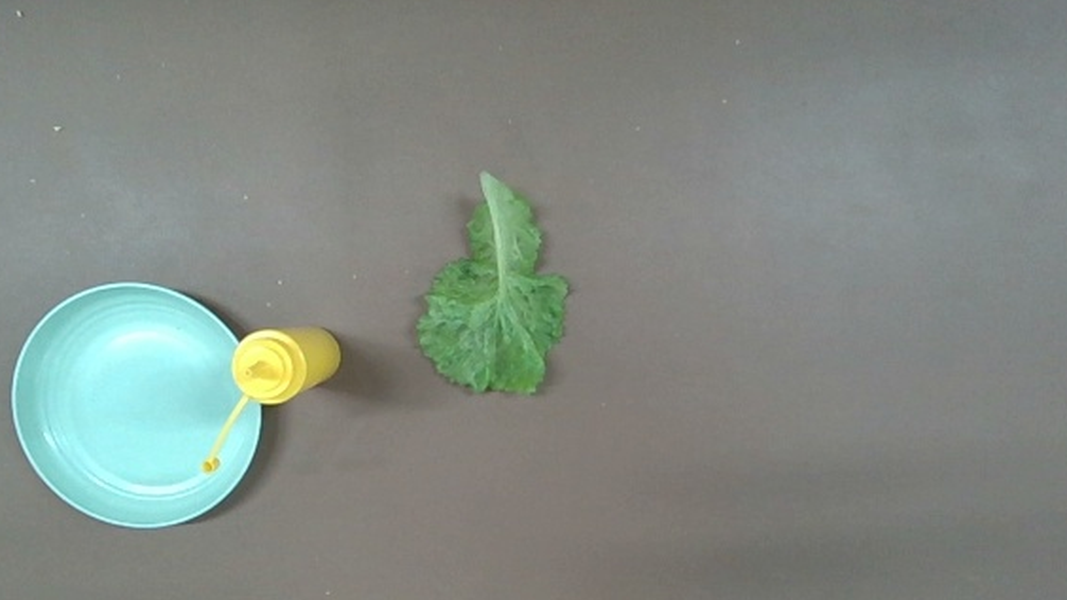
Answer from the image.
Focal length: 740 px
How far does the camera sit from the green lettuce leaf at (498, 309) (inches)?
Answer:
About 23.2 in.
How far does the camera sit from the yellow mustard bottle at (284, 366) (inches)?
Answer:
About 17.9 in.
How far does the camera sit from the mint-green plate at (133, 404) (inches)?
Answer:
About 23.8 in.
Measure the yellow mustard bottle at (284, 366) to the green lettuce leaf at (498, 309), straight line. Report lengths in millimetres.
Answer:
196 mm
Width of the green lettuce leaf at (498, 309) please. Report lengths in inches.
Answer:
Looks like 4.1 in.
